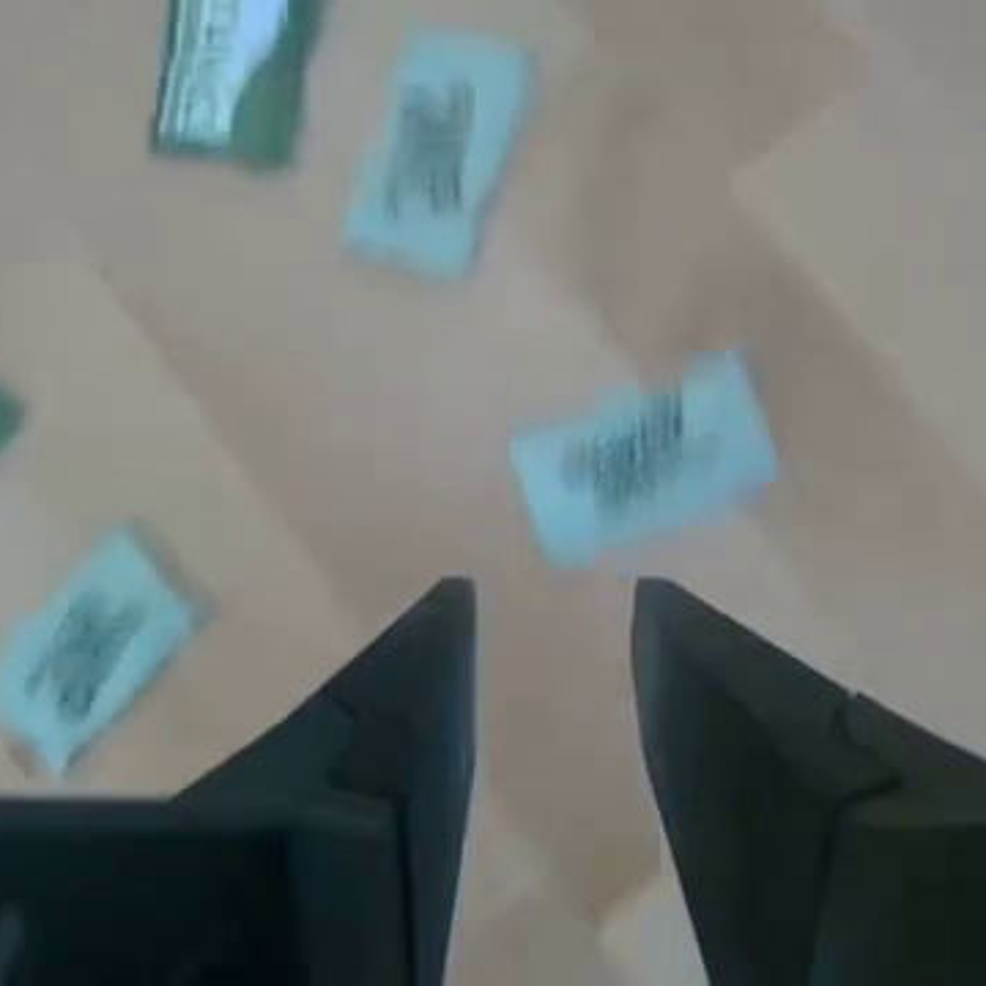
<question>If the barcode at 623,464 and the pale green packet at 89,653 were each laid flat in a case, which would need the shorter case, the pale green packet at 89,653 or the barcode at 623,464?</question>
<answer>the barcode</answer>
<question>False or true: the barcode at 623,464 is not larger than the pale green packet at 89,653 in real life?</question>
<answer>true</answer>
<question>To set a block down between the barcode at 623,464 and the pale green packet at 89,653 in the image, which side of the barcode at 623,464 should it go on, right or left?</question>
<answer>left</answer>
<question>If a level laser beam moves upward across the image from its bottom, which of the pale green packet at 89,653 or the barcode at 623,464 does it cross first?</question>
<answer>the pale green packet</answer>
